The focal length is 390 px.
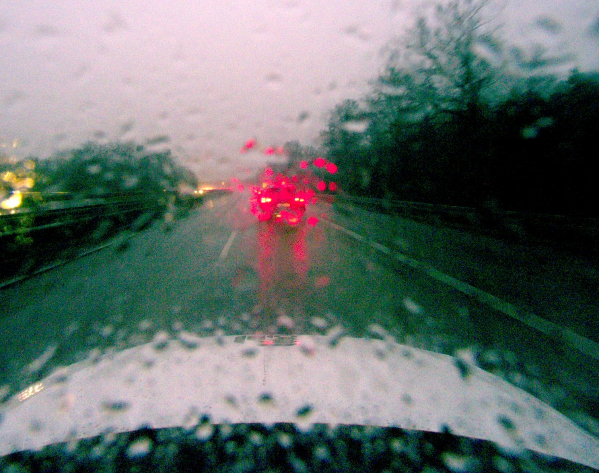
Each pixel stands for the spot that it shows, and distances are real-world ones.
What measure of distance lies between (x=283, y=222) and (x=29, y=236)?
771cm

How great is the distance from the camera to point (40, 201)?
1058 centimetres

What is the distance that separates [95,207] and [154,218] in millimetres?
4780

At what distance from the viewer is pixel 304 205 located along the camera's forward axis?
13.8 m

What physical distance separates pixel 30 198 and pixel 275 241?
765cm

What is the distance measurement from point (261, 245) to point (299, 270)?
6.79 m

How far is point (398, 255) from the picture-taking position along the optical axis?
893 centimetres

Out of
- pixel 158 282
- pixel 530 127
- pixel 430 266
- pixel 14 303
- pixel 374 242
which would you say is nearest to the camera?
pixel 14 303

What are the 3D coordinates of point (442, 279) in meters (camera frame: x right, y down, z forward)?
(2.31, 0.66, 6.69)

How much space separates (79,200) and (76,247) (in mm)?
3526

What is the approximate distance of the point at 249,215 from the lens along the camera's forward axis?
13.7 meters

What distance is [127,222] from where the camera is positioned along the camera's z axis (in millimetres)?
15234

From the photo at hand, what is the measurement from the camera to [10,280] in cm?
640

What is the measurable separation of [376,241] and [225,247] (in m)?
4.10

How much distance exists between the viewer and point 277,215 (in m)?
13.7

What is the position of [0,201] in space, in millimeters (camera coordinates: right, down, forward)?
(-7151, -796, 8565)

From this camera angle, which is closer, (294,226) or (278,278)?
(278,278)

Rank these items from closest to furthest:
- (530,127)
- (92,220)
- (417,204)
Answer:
(92,220)
(530,127)
(417,204)

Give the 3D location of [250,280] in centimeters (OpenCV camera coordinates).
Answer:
(-84, 73, 668)

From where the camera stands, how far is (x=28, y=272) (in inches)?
273

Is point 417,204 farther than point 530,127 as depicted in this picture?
Yes

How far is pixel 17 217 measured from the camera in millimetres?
9503

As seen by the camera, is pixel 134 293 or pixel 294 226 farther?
pixel 294 226
